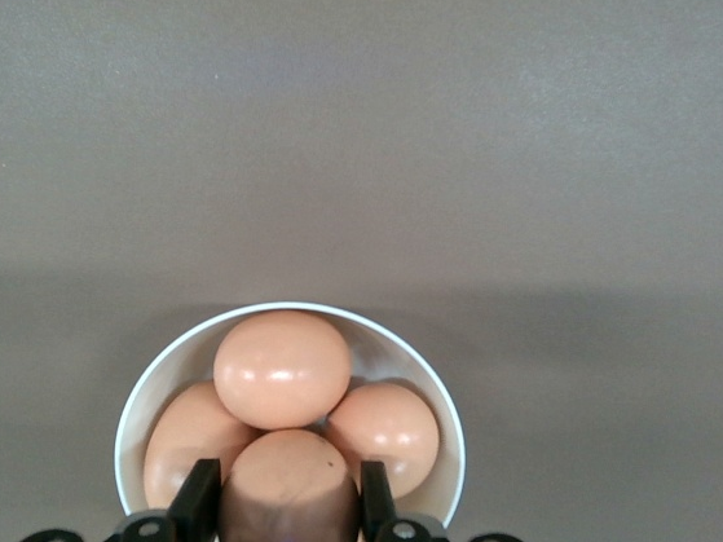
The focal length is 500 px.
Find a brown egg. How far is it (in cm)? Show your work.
Position in the image: (197, 430)
Edges: (145, 489), (228, 411)
Span in the image = sqrt((228 - 145)^2 + (489 - 411)^2) = 114 px
Actual span ≈ 3.7 cm
Distance = focal length * actual span / span in the image = 500 * 3.7 / 114 = 16.2 cm
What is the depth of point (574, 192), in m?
0.195
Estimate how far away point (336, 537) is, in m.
0.135
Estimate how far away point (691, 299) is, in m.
0.207
